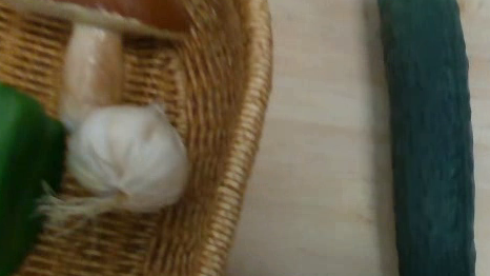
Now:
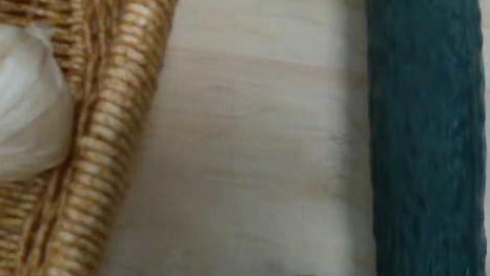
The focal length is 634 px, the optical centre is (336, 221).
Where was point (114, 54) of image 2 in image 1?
[236, 134]
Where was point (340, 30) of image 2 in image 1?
[368, 100]
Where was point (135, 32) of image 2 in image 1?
[249, 121]
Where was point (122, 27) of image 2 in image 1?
[240, 117]
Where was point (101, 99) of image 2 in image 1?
[229, 163]
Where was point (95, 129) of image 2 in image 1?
[227, 181]
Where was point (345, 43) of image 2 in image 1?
[372, 110]
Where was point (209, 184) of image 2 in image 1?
[276, 214]
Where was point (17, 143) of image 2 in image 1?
[157, 188]
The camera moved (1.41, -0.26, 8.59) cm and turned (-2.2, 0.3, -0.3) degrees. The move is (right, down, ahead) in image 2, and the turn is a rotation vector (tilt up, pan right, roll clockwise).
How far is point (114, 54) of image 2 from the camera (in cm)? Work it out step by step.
Match in image 1: (236, 134)
Lens distortion: small
With the camera's turn undone = (236, 134) rotated by (2.2, -0.3, 0.3) degrees = (233, 108)
Disparity in x = 233 − 114 = 119 px
Pixels from centre = 233 − 336 = -103 px
Depth = (focal length × move right − pixels from centre × move ahead) ÷ disparity = (634 × 1.41 − (-103) × 8.59) ÷ 119 = (893.94 − (-884.77)) ÷ 119 = 1778.71 ÷ 119 = 14.9 cm
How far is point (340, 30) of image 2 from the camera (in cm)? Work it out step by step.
Match in image 1: (368, 100)
Lens distortion: small
With the camera's turn undone = (368, 100) rotated by (2.2, -0.3, 0.3) degrees = (366, 75)
Disparity in y = 75 − 30 = 45 px
Pixels from centre = 75 − 221 = -146 px
Depth = (focal length × move down − pixels from centre × move ahead) ÷ disparity = (634 × (-0.26) − (-146) × 8.59) ÷ 45 = (-164.84 − (-1254.14)) ÷ 45 = 1089.3 ÷ 45 = 24.2 cm
